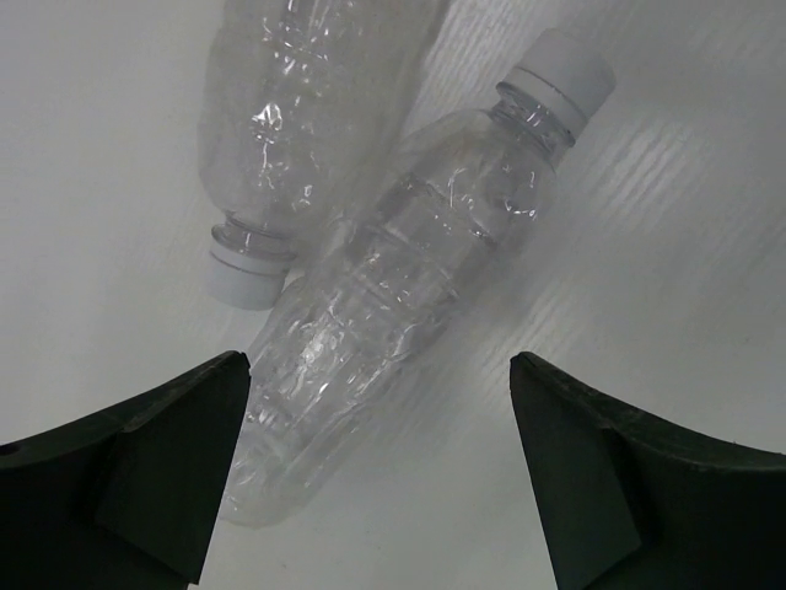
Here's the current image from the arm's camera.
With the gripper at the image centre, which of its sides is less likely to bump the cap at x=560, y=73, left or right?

left

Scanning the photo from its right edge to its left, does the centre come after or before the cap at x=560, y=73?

after

